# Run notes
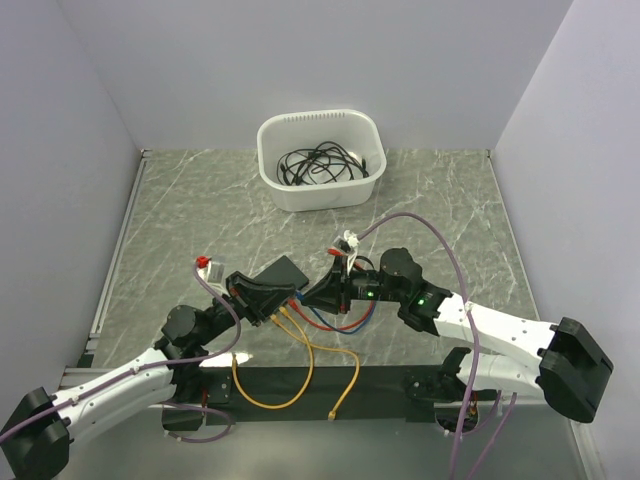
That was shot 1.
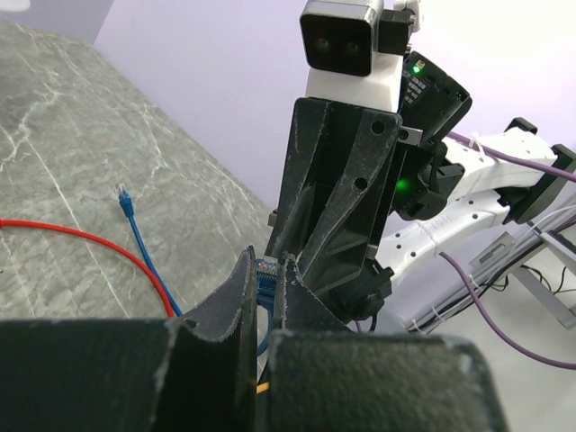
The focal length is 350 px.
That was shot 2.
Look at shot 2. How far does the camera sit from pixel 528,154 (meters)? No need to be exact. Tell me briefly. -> 0.41 metres or so.
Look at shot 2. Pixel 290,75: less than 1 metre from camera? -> Yes
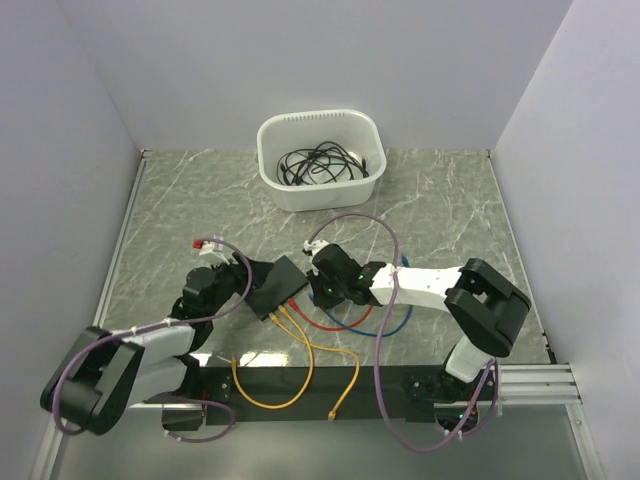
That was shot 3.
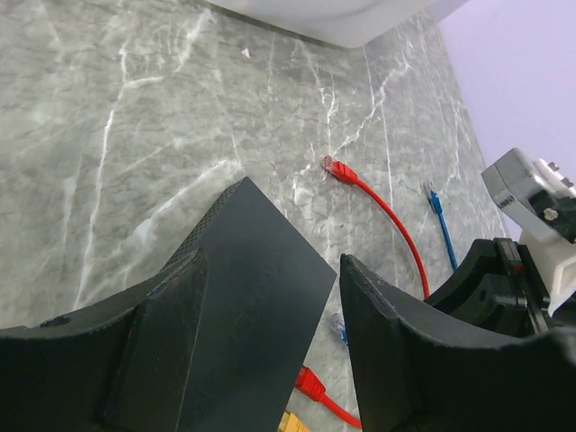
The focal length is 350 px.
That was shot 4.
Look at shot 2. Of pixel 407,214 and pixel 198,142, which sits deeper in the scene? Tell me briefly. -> Pixel 198,142 is farther.
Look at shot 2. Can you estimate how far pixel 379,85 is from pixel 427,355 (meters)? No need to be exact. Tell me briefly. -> Around 0.21 metres.
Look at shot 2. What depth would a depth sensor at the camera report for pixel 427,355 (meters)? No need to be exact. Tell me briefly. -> Pixel 427,355 sits about 0.03 metres away.
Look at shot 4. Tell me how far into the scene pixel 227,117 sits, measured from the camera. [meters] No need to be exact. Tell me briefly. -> Looks like 0.26 metres.
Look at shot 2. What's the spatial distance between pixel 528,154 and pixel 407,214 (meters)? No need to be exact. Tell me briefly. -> It comes to 0.20 metres.
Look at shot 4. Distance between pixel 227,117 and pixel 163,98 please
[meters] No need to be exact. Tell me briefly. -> Looks like 0.05 metres.
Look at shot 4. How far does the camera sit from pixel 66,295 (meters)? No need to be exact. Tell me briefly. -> Pixel 66,295 sits about 0.16 metres away.
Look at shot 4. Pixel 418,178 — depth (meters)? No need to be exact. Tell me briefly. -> Pixel 418,178 sits about 0.47 metres away.
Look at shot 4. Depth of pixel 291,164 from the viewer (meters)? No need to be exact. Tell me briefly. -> Close to 0.30 metres.
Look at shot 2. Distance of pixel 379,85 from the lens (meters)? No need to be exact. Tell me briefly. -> Somewhere near 0.21 metres.
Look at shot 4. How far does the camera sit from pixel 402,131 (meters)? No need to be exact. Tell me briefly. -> Approximately 0.47 metres.
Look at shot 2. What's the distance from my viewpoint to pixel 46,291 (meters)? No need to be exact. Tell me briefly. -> Close to 0.32 metres.
